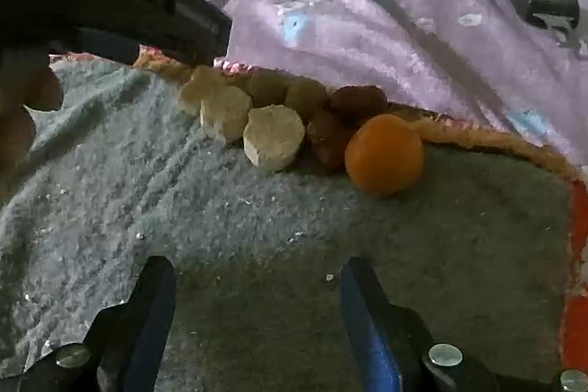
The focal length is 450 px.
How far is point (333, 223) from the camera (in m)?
0.192
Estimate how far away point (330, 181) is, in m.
0.209
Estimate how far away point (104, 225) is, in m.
0.213
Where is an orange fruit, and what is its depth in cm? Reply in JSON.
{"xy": [386, 155], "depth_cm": 17.9}
